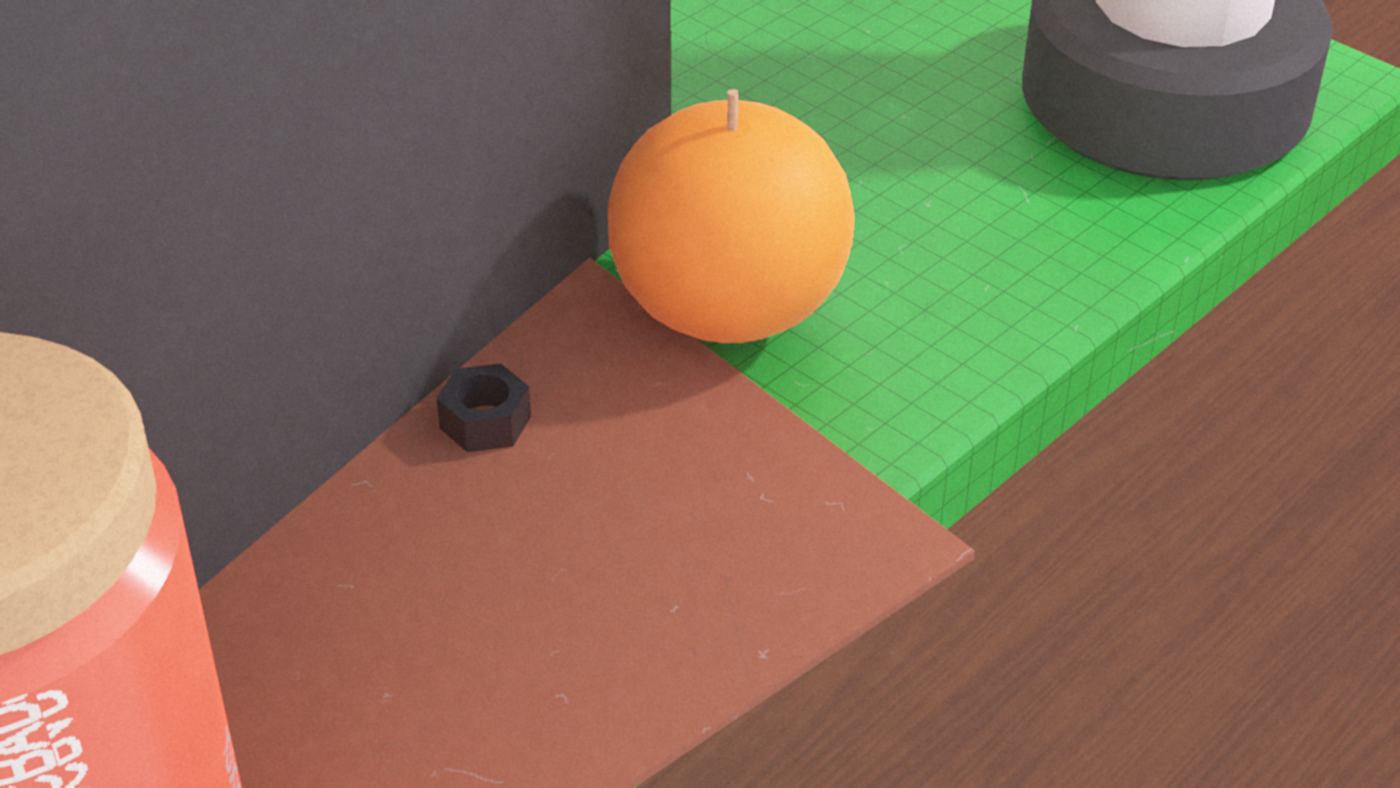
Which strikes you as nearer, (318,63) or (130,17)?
(130,17)

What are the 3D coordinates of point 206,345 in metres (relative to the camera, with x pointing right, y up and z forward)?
(-0.102, 0.010, 0.441)

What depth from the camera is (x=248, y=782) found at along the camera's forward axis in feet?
1.418

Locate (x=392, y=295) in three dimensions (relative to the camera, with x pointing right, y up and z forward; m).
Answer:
(-0.071, 0.023, 0.491)

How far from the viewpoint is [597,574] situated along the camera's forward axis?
47.6 cm

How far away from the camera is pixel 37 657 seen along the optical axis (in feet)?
1.058

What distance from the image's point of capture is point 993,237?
573mm

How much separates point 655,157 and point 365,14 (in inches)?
3.57

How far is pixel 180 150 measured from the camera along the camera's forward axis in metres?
0.411

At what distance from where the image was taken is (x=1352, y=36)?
217.9 cm

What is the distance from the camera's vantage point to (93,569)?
1.058 feet

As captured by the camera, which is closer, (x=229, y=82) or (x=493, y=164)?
(x=229, y=82)

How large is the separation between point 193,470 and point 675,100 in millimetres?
221

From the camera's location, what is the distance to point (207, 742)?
0.368 meters

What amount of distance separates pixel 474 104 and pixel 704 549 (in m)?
0.115

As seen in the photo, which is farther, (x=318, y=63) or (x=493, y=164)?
(x=493, y=164)
